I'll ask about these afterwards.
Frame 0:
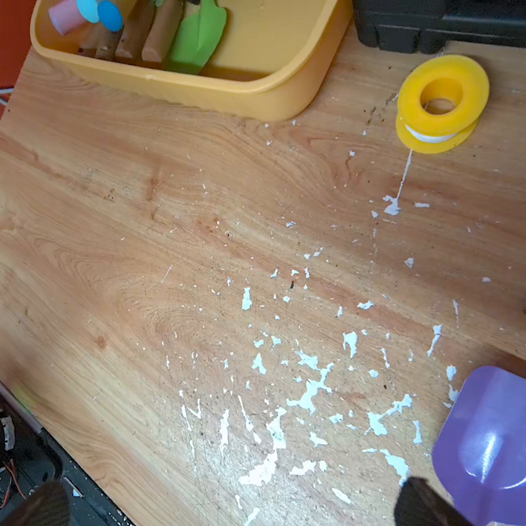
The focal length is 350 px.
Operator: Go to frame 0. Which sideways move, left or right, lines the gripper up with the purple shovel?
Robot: right
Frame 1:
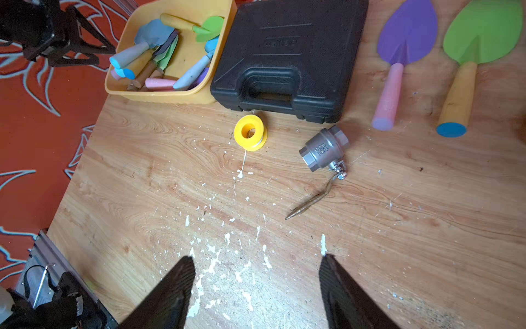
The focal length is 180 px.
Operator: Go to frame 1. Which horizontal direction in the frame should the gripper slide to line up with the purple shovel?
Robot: right
